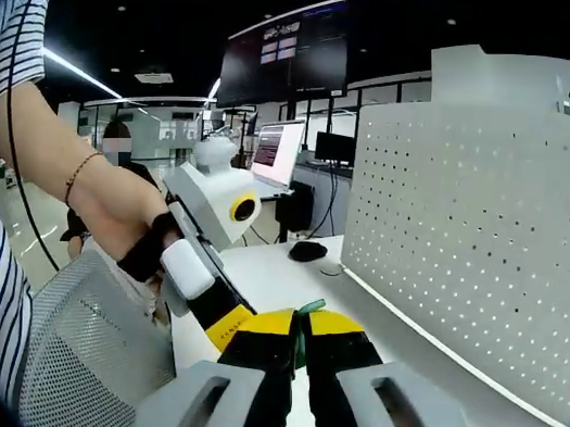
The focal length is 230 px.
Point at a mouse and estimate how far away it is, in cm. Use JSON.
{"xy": [306, 251], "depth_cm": 58.2}
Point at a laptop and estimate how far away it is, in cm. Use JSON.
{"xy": [277, 150], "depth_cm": 83.8}
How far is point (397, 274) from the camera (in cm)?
37.1
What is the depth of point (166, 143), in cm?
486.6
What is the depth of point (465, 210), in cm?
25.5
